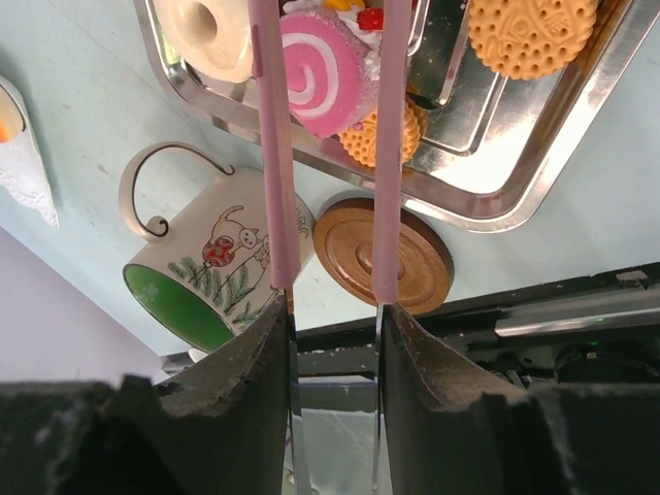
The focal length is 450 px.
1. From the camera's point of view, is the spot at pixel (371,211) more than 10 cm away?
Yes
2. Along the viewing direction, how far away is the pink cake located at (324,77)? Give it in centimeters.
20.1 cm
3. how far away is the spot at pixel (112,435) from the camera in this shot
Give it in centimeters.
4.1 cm
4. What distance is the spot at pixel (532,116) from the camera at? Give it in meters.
0.209 m
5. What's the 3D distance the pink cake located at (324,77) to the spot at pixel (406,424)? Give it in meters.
0.159 m
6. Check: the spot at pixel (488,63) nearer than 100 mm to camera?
No
